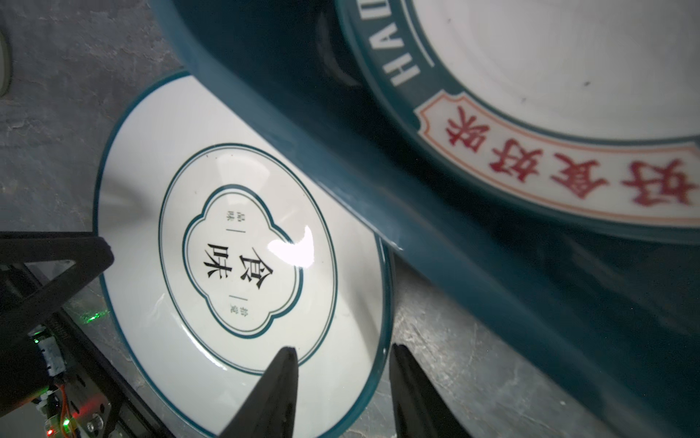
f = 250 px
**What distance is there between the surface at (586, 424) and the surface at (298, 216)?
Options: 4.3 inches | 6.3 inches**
6.3 inches

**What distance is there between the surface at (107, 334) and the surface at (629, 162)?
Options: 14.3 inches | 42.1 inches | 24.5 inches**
14.3 inches

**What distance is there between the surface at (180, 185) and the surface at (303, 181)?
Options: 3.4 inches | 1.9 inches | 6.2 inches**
3.4 inches

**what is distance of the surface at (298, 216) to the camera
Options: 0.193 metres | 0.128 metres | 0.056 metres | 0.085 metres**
0.128 metres

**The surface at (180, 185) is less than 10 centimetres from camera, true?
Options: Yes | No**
No

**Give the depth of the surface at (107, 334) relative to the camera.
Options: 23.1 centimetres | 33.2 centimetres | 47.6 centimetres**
23.1 centimetres

